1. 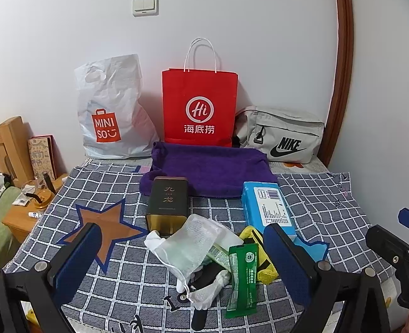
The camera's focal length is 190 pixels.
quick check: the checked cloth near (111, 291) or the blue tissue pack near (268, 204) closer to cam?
the checked cloth

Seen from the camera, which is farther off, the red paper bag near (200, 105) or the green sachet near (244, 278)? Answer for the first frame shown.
the red paper bag

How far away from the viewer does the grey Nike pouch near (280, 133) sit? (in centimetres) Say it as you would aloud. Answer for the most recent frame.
sixty-one centimetres

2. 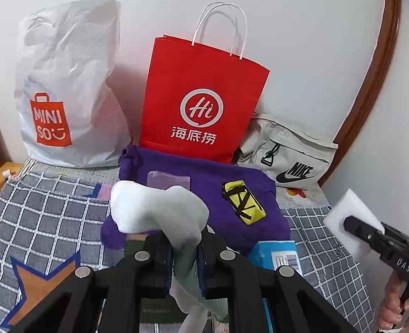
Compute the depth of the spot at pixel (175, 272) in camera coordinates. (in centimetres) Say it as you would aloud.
ten centimetres

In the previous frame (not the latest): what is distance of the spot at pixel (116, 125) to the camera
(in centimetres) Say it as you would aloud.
forty-nine centimetres

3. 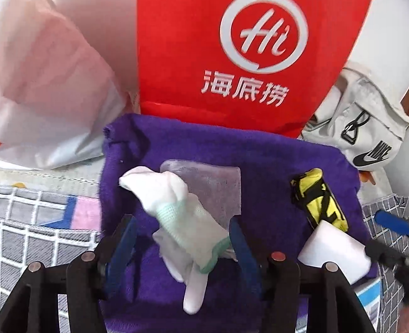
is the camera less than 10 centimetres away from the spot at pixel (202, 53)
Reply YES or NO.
NO

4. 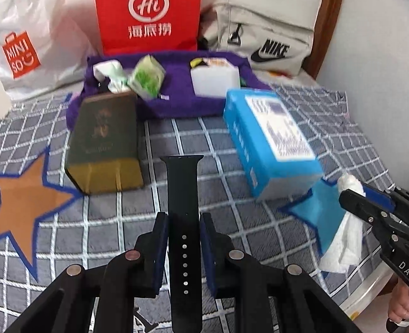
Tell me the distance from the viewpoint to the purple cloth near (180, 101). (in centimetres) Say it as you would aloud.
twenty-seven centimetres

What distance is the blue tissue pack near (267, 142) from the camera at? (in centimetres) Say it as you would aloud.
twenty-one centimetres

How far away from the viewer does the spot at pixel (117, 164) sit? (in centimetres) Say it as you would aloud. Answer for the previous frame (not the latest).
seventeen centimetres

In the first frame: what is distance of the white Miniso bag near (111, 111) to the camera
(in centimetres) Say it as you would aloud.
forty-seven centimetres

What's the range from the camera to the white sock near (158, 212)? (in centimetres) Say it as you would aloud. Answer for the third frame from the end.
nine centimetres

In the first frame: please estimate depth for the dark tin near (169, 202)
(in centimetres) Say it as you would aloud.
thirty-six centimetres

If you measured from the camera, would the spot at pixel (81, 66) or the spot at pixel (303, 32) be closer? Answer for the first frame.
the spot at pixel (81, 66)

